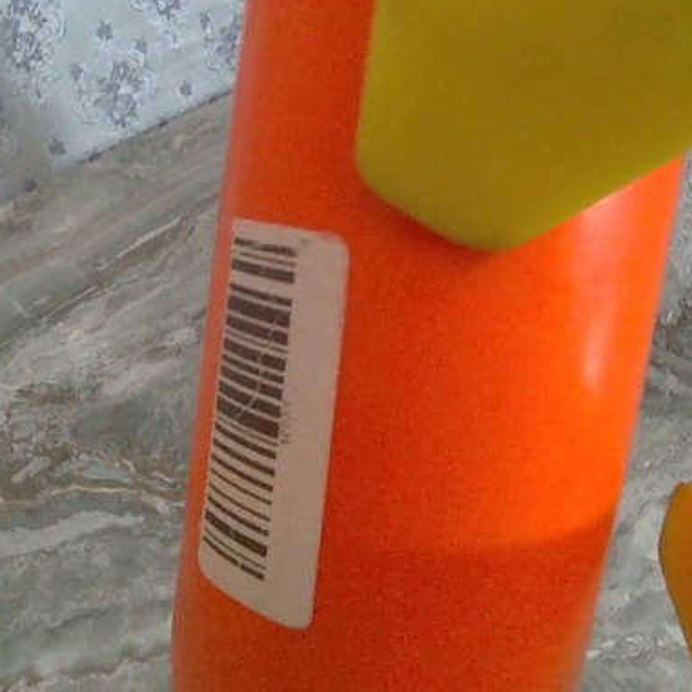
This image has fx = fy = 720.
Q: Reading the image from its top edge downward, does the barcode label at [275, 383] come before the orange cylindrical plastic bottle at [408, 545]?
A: yes
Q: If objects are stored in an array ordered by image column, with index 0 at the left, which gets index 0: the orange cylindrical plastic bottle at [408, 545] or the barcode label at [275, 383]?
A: the barcode label
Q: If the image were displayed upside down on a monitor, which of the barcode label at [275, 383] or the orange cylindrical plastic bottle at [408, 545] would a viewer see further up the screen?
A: the orange cylindrical plastic bottle
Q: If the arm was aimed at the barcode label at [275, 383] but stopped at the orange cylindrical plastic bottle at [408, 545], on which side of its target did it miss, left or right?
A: right
